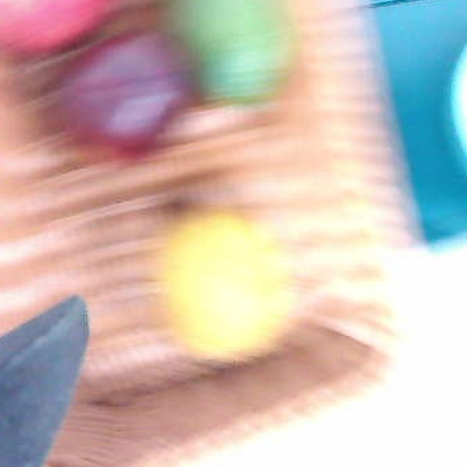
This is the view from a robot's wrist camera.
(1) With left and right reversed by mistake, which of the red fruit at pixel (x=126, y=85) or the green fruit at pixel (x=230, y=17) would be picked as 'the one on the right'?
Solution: the red fruit
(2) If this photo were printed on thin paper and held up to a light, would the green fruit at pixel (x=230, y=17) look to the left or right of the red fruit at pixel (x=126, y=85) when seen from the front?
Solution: right
